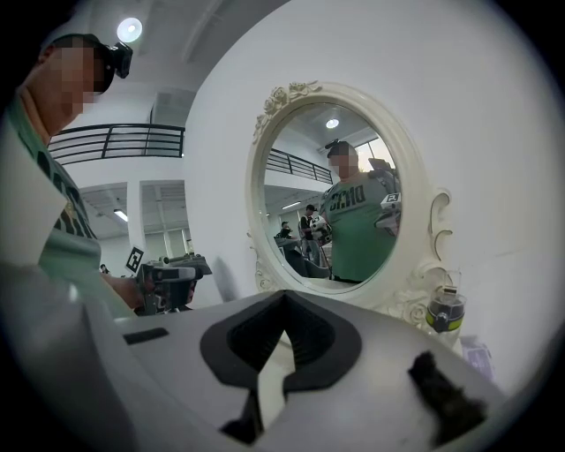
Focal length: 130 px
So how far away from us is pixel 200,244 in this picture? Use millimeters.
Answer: approximately 1363 mm
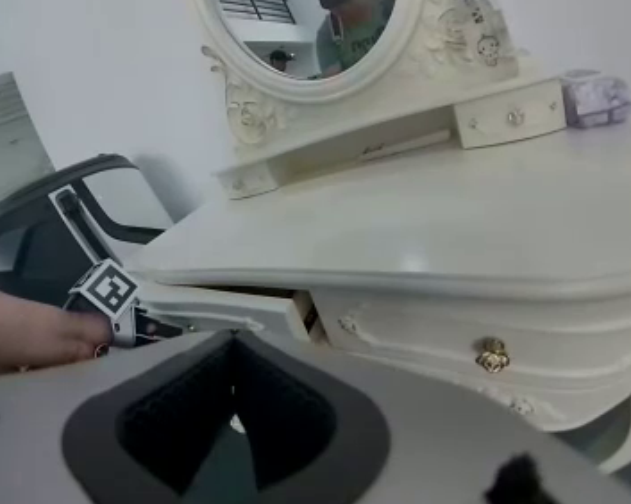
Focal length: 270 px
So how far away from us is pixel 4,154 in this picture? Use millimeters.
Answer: approximately 2166 mm
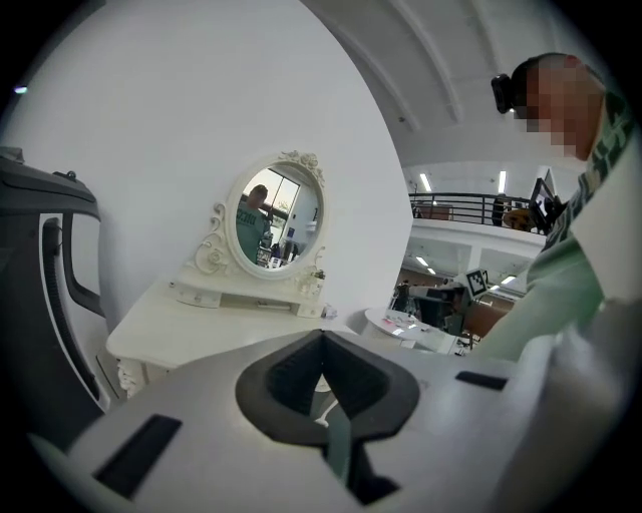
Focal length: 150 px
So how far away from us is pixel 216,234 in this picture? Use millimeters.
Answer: approximately 574 mm
